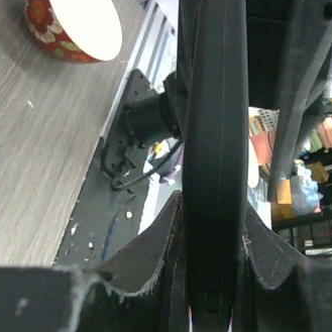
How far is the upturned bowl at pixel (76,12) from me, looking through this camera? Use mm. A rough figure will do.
Around 426 mm.
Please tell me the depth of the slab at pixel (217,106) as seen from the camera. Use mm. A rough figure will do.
Around 75 mm.
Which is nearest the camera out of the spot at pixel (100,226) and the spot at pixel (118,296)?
The spot at pixel (118,296).
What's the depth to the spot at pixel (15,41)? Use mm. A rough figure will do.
Around 432 mm.
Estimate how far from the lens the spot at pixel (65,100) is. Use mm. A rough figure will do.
Around 475 mm.
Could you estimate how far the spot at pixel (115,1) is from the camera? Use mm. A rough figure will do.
Around 631 mm.
